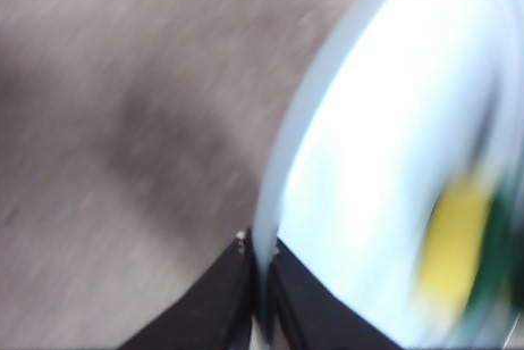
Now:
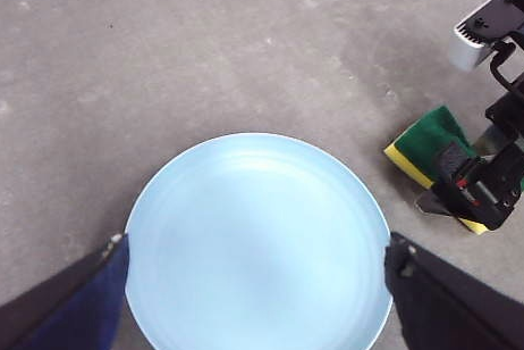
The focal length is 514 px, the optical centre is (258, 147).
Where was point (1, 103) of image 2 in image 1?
out of view
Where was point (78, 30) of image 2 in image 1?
out of view
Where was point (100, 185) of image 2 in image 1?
out of view
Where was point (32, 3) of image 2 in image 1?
out of view
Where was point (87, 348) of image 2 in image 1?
on the gripper
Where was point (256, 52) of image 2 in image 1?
out of view
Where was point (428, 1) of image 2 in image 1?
out of view
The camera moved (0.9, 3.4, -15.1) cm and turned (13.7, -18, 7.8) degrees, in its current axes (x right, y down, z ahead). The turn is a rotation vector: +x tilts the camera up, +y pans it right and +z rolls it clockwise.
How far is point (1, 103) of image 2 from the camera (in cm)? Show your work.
Same point in image 1: out of view, so can't triangulate
Estimated depth ≈ 45.4 cm
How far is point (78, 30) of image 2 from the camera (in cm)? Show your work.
Same point in image 1: out of view, so can't triangulate
Estimated depth ≈ 50.7 cm
